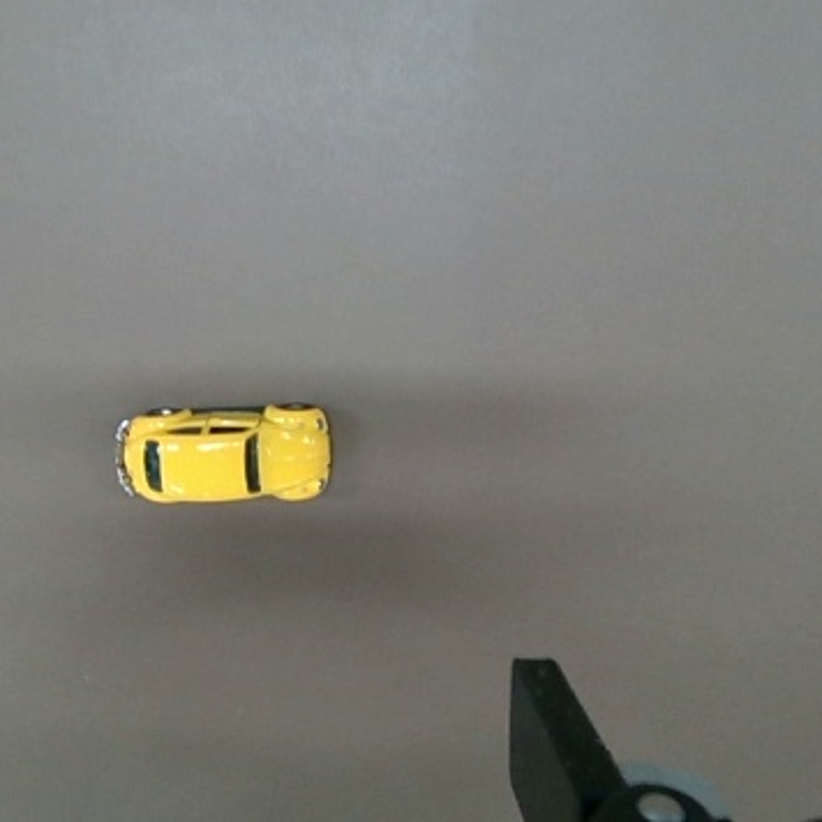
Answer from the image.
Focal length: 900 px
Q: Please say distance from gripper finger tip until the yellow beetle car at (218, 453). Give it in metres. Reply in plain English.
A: The distance from the fingertips to the yellow beetle car at (218, 453) is 0.274 metres.
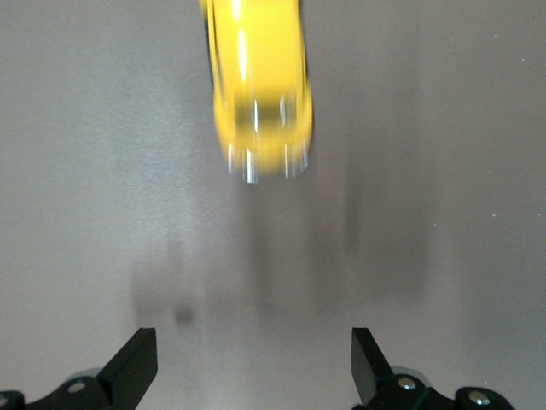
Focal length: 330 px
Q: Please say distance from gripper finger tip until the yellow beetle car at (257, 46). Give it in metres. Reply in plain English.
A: The distance from the fingertips to the yellow beetle car at (257, 46) is 0.131 metres.
